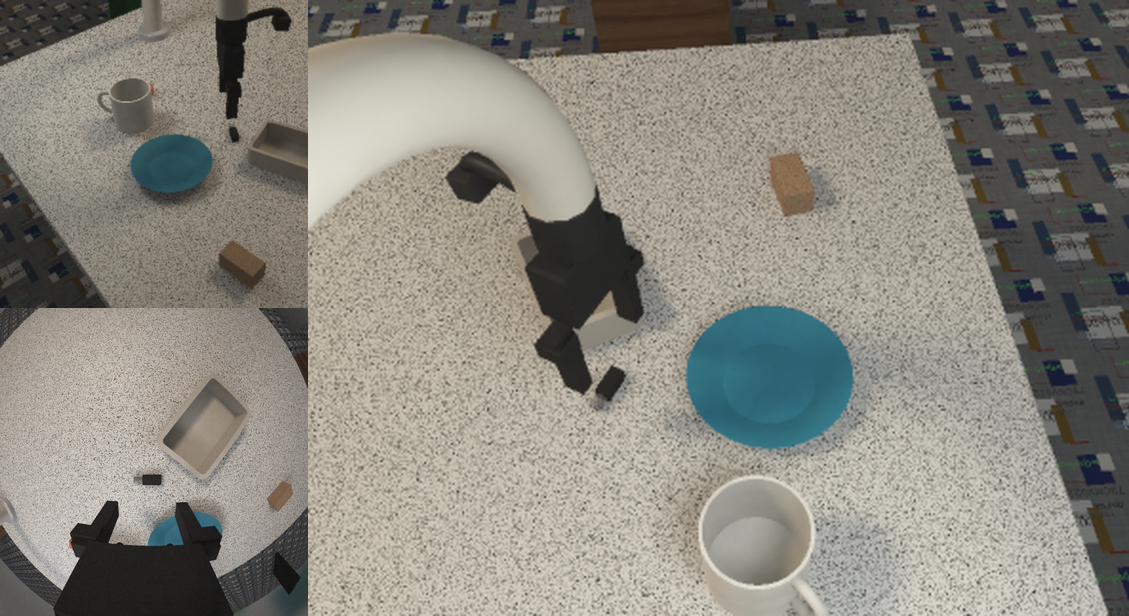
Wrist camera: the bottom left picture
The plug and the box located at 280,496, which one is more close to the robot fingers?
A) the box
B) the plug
B
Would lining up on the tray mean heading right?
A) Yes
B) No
A
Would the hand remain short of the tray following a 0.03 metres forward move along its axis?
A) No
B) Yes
B
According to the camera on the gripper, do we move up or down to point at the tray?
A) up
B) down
A
